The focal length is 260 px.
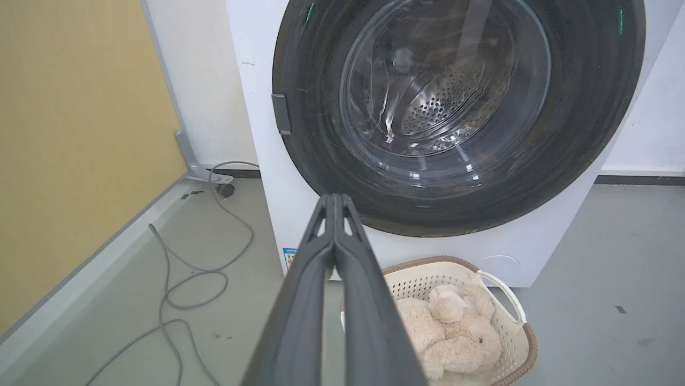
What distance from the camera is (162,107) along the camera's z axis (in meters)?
0.925

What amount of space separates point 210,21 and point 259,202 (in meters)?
0.641

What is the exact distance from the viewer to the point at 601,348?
1.706 feet

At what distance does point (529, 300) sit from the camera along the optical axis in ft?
2.047

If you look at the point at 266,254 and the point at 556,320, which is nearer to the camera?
the point at 556,320

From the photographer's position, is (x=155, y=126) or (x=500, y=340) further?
(x=155, y=126)

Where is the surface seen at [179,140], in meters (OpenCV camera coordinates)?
(-0.626, -0.180, 1.011)

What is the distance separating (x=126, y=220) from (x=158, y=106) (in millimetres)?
406

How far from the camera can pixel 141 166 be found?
2.828 feet

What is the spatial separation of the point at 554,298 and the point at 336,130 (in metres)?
0.679

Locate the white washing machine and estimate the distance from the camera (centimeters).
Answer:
(256, 96), 41.5 centimeters

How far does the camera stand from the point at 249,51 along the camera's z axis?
37.9 centimetres

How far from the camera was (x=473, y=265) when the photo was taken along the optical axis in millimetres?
534

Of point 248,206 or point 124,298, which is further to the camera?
point 248,206

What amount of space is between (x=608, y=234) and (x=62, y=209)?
155.8 cm

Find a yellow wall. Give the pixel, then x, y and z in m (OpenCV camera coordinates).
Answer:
[69, 133], at (-0.685, -0.134, 0.633)

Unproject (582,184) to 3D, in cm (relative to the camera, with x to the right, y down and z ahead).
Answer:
(43.3, -0.4, 45.0)

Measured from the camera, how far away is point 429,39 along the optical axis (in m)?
0.380

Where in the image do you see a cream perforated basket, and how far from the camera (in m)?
(417, 273), 0.552 m

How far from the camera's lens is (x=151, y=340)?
1.929 ft
